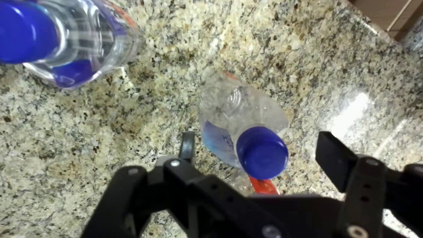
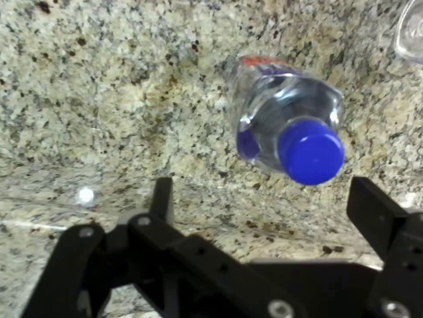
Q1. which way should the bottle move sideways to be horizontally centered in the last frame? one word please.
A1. left

